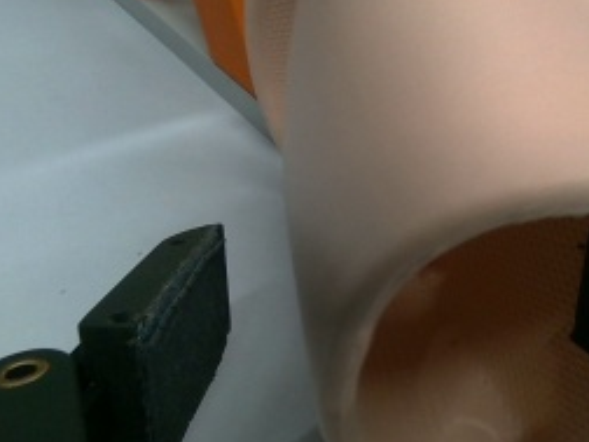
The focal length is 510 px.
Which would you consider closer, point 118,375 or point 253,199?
point 118,375

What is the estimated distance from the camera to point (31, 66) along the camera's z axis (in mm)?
230

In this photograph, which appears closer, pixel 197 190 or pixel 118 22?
pixel 197 190

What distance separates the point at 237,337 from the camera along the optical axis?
0.145m

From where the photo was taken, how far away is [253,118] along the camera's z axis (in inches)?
8.34

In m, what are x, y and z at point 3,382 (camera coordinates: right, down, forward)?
(-0.038, 0.021, 0.071)

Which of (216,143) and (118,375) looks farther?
(216,143)

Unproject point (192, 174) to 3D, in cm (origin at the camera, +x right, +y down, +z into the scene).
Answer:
(-3.6, -1.7, 19.1)

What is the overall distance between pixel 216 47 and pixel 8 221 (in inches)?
4.01

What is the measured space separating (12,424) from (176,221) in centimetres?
11.3

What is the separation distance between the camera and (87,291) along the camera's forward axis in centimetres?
15.2

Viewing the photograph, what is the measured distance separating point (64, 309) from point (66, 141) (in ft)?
0.250

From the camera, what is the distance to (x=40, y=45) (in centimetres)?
24.4

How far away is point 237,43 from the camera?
20.1 cm

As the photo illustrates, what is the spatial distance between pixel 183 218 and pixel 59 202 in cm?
4.0

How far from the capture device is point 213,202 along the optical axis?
18.2 centimetres

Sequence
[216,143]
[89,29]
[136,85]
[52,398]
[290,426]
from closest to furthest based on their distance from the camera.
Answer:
1. [52,398]
2. [290,426]
3. [216,143]
4. [136,85]
5. [89,29]

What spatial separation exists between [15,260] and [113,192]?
3.7 cm

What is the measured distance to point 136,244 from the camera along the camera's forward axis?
0.165 m

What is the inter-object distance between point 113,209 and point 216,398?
0.251 ft

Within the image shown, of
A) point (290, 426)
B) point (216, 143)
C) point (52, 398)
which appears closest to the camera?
point (52, 398)

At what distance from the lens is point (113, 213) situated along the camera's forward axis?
0.569 feet

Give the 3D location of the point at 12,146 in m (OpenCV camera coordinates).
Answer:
(-0.099, -0.027, 0.193)
